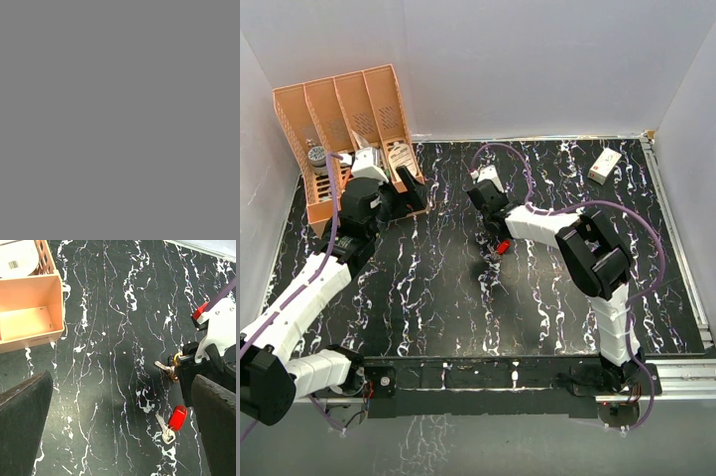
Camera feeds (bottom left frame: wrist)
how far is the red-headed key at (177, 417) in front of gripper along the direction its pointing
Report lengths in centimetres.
10.4 cm
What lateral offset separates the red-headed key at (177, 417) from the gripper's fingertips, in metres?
Right 0.094 m
